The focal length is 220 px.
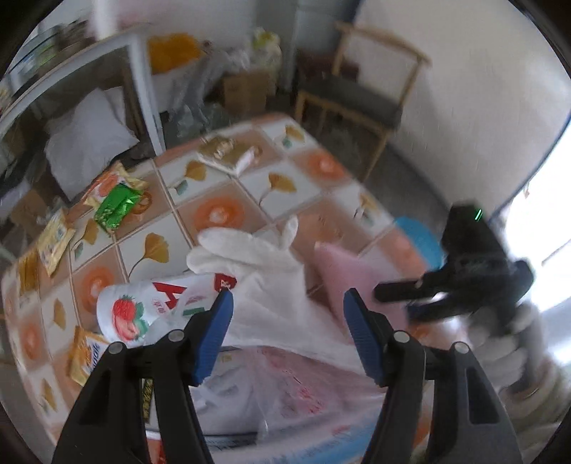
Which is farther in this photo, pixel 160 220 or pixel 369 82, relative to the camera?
pixel 369 82

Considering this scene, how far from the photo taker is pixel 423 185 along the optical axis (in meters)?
1.118

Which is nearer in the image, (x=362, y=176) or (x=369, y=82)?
(x=362, y=176)

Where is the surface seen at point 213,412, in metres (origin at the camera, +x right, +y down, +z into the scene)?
(-0.072, 0.174, 0.163)

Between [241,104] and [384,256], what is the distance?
1290 mm

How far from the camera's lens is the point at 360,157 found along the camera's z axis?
113.6cm

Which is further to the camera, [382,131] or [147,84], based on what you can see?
[147,84]

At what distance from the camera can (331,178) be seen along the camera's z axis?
1.130 ft

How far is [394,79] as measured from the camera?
0.948m

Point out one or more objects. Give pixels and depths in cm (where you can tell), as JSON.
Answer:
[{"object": "tiled-pattern table", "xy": [218, 214], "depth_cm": 28.4}, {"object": "cluttered shelf", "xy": [136, 71]}, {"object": "pink bubble pouch", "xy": [350, 271]}, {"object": "strawberry-print pouch", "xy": [136, 311], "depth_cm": 15.3}, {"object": "wooden chair", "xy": [357, 96], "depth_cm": 70.6}, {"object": "white glove", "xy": [257, 264]}]

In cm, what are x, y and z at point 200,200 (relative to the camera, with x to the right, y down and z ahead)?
(-12.0, -5.6, 29.2)

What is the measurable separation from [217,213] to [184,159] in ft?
0.448

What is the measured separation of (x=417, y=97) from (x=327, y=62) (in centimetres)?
54.9

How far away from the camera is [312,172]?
34.5 centimetres

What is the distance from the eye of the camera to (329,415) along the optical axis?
0.549ft

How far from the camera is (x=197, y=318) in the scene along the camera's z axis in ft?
0.291

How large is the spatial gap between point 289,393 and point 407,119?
4.669 ft

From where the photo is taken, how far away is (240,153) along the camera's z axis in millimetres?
308
